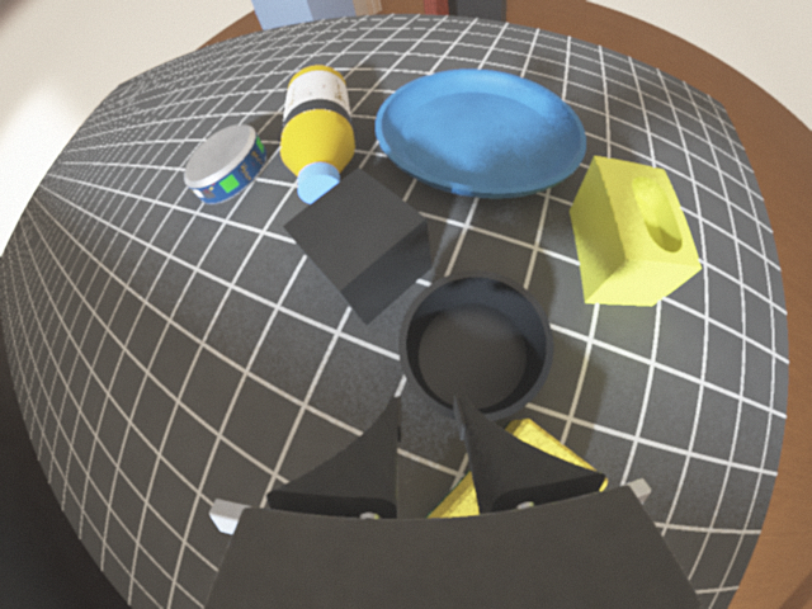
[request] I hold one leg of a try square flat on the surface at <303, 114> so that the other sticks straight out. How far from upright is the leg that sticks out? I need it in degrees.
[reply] About 3 deg
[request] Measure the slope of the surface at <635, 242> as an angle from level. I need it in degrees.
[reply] About 0 deg
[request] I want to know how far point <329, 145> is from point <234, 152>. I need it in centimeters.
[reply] About 10.8 centimeters
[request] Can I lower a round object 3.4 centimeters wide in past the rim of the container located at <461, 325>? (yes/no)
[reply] Yes
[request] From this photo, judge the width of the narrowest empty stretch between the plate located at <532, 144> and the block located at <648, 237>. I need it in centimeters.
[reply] About 1.4 centimeters
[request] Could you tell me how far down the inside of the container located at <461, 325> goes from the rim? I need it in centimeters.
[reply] About 2.8 centimeters
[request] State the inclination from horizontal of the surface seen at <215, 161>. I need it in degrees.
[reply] About 0 deg
